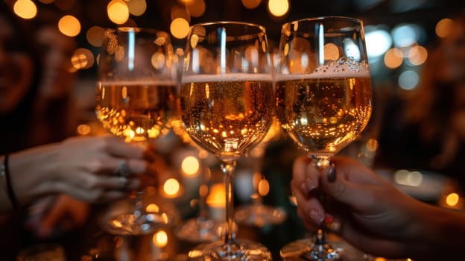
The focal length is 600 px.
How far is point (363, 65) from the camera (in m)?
0.48
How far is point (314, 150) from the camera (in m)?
0.50
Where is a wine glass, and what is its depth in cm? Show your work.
Position in the image: (135, 104)
Edges: (135, 28), (137, 234)
Span in pixels = sqrt((137 - 135)**2 + (234 - 28)**2) = 206 px
Real span ~ 20.4 cm
Distance from the camera = focal length * real span / span in pixels = 600 * 20.4 / 206 = 59.4 cm
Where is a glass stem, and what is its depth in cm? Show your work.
Position in the image: (321, 228)
Edges: (319, 250), (321, 155)
Span in pixels = sqrt((321 - 319)**2 + (250 - 155)**2) = 95 px
Real span ~ 8.0 cm
Distance from the camera = focal length * real span / span in pixels = 600 * 8.0 / 95 = 50.5 cm
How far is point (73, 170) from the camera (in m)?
0.57
